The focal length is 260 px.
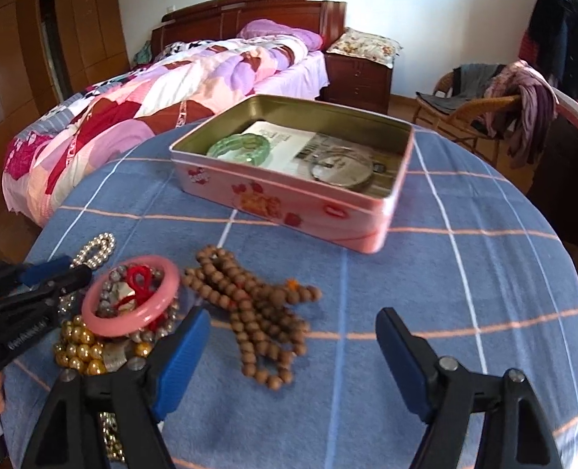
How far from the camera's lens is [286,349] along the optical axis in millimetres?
136

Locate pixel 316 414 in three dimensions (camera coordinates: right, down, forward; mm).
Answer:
(14, 92, 111)

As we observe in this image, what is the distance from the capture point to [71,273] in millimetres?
150

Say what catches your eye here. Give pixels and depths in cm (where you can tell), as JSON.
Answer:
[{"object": "open pink tin", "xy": [297, 202], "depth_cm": 18.3}, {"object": "blue-clothed round table", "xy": [468, 271], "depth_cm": 16.5}, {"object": "bed", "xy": [169, 90], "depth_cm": 72.1}, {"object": "green bangle", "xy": [238, 149]}]

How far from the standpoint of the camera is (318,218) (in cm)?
18.4

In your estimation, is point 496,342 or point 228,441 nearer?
point 228,441

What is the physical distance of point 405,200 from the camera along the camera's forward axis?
0.735 ft

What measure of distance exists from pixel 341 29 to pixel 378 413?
2.335 m

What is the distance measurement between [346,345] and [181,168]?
0.651 feet

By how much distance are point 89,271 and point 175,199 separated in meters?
0.110

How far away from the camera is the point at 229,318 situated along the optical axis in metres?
0.154

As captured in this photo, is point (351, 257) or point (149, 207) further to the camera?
point (149, 207)

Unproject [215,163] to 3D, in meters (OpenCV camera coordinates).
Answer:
(-0.058, -0.056, 0.198)

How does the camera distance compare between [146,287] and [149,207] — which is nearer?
[146,287]

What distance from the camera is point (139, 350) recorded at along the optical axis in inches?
4.96

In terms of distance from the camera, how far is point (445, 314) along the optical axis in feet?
0.475

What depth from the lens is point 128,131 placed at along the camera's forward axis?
0.507 m

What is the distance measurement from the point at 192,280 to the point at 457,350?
171 mm
